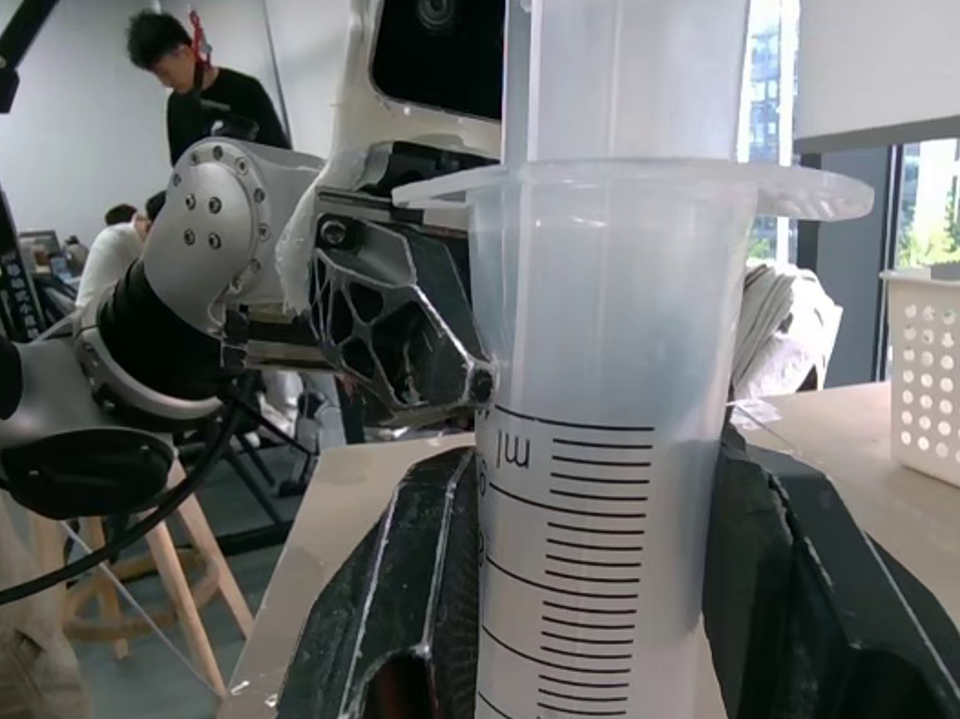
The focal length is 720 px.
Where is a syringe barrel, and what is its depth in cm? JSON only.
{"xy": [606, 267], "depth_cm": 7.6}
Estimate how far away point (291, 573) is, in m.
0.413
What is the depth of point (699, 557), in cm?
8.8
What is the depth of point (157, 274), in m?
0.246
